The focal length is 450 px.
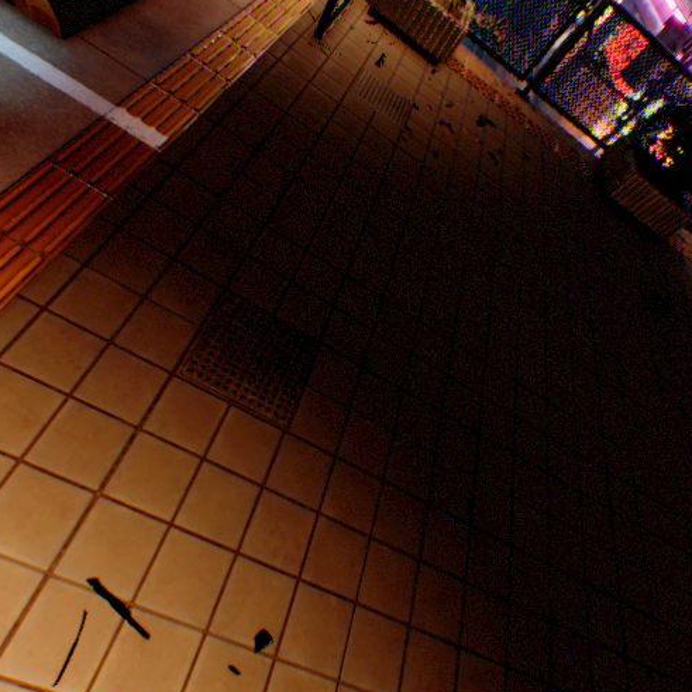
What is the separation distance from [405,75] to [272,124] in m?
2.25

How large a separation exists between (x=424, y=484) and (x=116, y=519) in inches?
59.0

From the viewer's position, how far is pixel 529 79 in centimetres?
616

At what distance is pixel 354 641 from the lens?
71.3 inches

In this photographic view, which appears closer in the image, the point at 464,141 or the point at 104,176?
the point at 104,176

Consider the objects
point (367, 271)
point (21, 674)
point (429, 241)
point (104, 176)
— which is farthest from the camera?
point (429, 241)

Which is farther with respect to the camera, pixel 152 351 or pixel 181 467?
pixel 152 351

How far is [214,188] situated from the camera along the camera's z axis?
2714 mm

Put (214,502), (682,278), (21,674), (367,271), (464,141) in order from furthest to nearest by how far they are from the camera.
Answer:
(682,278) > (464,141) > (367,271) > (214,502) > (21,674)

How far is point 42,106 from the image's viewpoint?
7.85 ft

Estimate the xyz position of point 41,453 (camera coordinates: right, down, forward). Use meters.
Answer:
(-1.12, 0.40, 1.61)

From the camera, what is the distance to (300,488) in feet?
6.68

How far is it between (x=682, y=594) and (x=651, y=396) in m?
1.71

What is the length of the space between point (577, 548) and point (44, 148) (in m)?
3.68

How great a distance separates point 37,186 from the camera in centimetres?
213

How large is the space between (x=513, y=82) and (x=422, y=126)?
2828 cm

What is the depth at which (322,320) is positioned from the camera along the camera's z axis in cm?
261

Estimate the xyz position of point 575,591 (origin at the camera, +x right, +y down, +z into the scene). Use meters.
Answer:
(1.32, 1.41, 2.54)

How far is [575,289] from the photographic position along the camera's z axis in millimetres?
4394

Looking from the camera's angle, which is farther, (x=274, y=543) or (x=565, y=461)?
(x=565, y=461)

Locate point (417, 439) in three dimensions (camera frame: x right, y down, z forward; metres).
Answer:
(0.40, 0.53, 2.52)

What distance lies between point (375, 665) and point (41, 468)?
1534 millimetres

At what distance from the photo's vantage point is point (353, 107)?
399 cm
